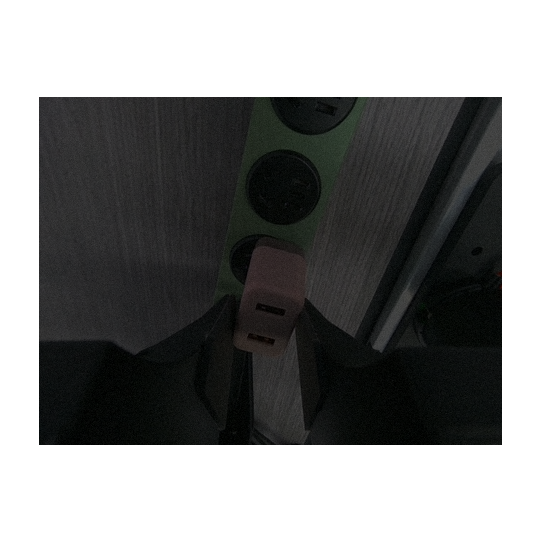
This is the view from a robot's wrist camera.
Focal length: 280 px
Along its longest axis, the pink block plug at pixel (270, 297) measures 58 millimeters.
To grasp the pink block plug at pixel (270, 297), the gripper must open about 26 millimeters.
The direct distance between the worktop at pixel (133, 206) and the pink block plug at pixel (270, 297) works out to 119 millimeters.
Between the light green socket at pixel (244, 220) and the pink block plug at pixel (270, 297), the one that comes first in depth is the pink block plug.
